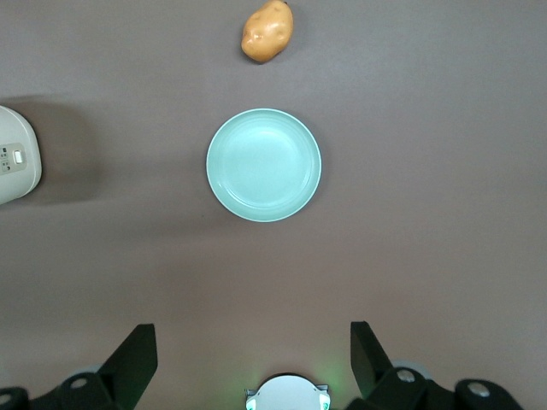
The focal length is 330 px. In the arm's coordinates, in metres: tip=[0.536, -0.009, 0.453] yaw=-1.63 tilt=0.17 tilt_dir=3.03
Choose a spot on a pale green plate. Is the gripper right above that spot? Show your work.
Pale green plate: pixel (263, 165)
Spot straight below the gripper: (274, 162)
Offset right in the picture ≈ -0.019 m
Offset up in the picture ≈ -0.004 m
Picture right, in the arm's axes = (cos(yaw), sin(yaw)) = (cos(-1.63), sin(-1.63)) = (-0.059, -0.998)
Picture up, in the arm's axes = (-sin(yaw), cos(yaw)) = (0.998, -0.059)
Move = offset right · picture right + offset up · picture up = -0.019 · (-0.059, -0.998) + (-0.004) · (0.998, -0.059) = (-0.003, 0.019) m
Goal = tip + move = (0.536, -0.009) + (-0.003, 0.019) = (0.533, 0.010) m
Length of the move = √((-0.003)² + 0.019²) = 0.019 m
Lined up (within 0.02 m)? 0.019 < 0.02, so yes
